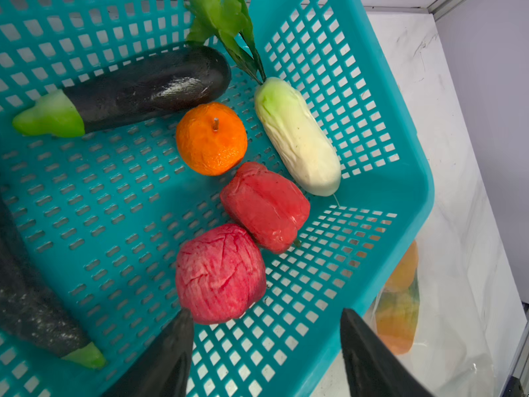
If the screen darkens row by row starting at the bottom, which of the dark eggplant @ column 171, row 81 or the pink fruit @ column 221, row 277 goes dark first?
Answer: the pink fruit
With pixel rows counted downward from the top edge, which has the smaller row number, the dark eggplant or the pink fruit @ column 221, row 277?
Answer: the dark eggplant
